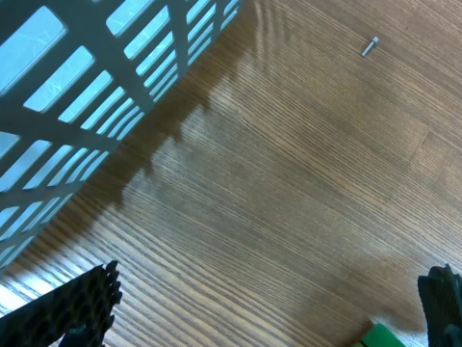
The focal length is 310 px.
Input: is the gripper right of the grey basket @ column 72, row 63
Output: yes
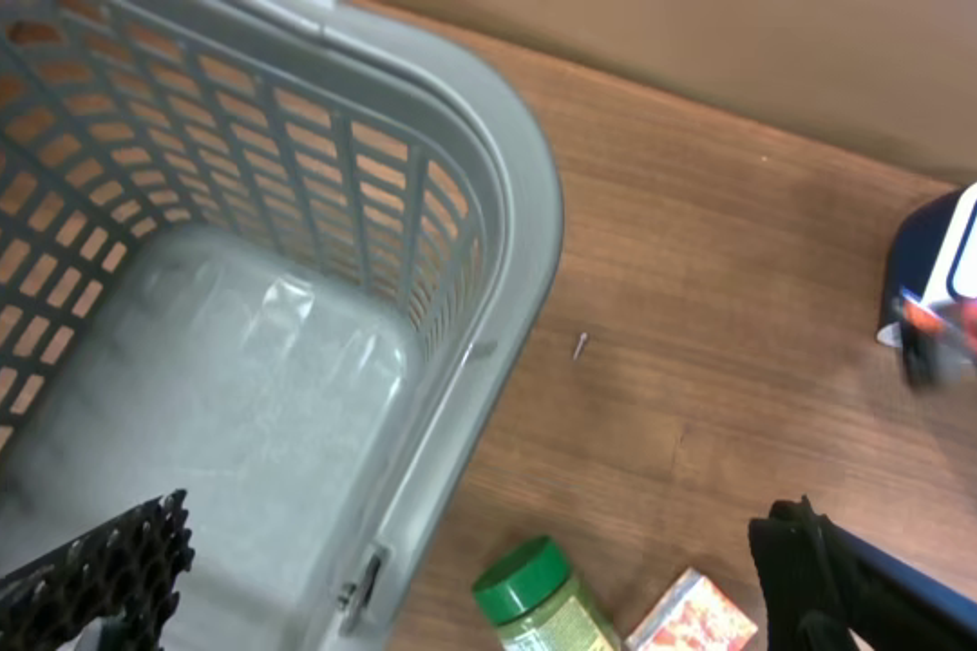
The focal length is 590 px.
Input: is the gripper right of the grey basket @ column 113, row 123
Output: yes
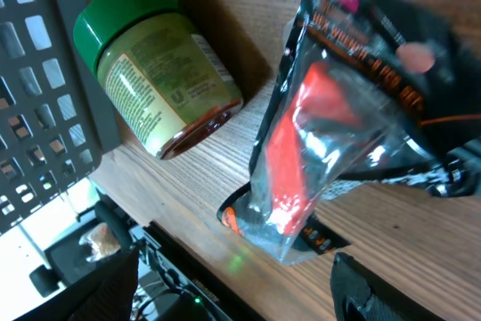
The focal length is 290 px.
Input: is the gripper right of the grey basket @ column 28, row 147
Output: yes
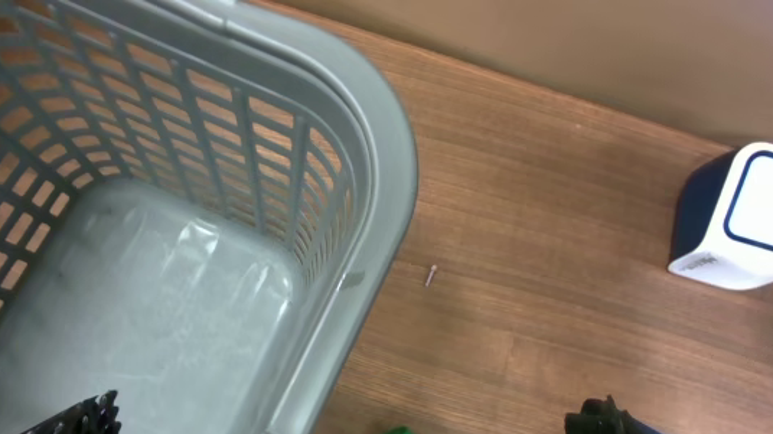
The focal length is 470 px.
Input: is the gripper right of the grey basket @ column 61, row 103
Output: yes
